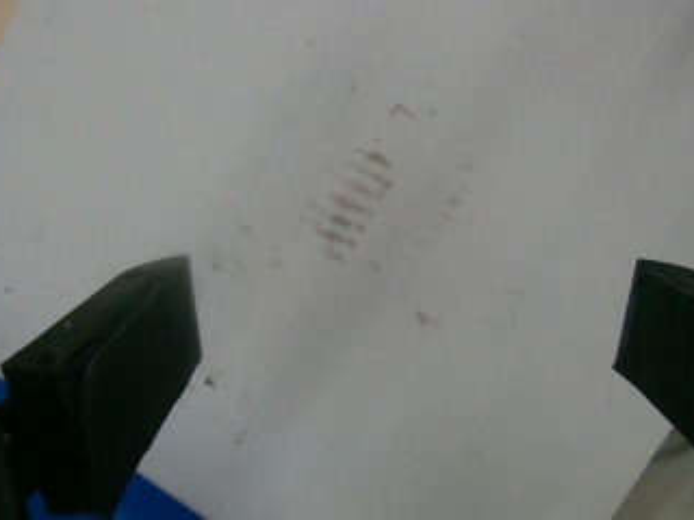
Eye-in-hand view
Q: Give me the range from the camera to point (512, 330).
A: About 0.286m from the camera.
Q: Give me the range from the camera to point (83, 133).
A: About 0.317m from the camera.
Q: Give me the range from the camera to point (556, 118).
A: About 0.281m from the camera.
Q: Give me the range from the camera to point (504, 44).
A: About 0.283m from the camera.
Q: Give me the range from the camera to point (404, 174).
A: About 0.292m from the camera.
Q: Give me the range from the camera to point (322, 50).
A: About 0.297m from the camera.
